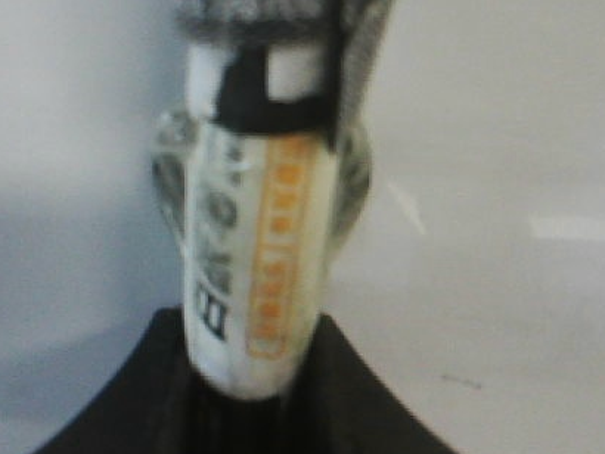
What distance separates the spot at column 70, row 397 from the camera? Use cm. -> roughly 13.6 cm
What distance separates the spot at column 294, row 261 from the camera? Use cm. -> roughly 9.2 cm
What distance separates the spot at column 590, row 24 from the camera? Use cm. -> roughly 10.8 cm
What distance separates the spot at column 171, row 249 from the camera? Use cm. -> roughly 11.8 cm
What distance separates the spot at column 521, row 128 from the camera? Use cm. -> roughly 11.4 cm
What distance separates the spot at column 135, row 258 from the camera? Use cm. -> roughly 11.9 cm
